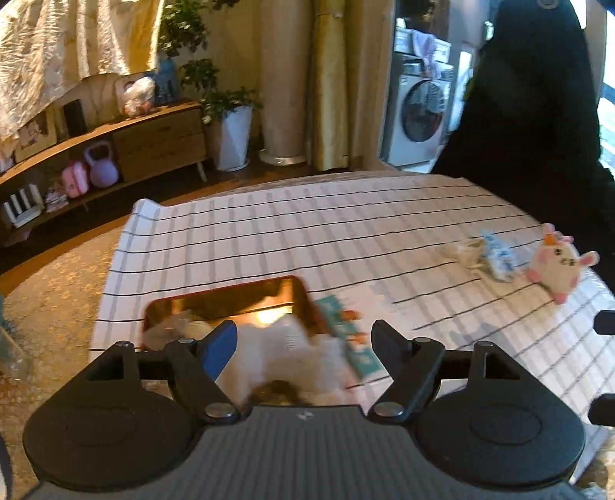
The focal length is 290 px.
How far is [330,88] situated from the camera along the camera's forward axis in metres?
1.38

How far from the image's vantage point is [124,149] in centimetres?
121.9

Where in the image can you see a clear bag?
(168, 330)

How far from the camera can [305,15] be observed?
3.805 feet

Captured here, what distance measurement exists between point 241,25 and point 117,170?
3.653 feet

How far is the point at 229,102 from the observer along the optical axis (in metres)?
1.40

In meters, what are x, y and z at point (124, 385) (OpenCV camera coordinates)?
(-0.049, 0.035, 0.061)

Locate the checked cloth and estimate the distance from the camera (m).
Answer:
(346, 239), 0.470 m

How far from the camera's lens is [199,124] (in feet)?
4.54

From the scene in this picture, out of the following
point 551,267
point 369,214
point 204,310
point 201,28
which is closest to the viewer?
point 204,310

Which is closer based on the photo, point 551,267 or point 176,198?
point 551,267

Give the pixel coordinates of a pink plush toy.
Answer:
(557,265)

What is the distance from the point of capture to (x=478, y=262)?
16.28 inches

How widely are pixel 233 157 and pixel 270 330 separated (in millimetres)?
1603

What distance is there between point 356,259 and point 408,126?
168.0 cm

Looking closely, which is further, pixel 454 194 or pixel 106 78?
pixel 106 78

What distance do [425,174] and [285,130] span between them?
1.18 metres

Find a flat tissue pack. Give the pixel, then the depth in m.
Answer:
(349, 342), 0.301 m

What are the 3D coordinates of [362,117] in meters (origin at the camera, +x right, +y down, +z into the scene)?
(0.336, -0.815, 1.528)

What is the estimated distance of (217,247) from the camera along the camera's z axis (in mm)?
447

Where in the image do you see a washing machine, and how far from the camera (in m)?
[419, 115], 1.717 m

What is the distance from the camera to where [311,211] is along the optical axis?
0.53 metres
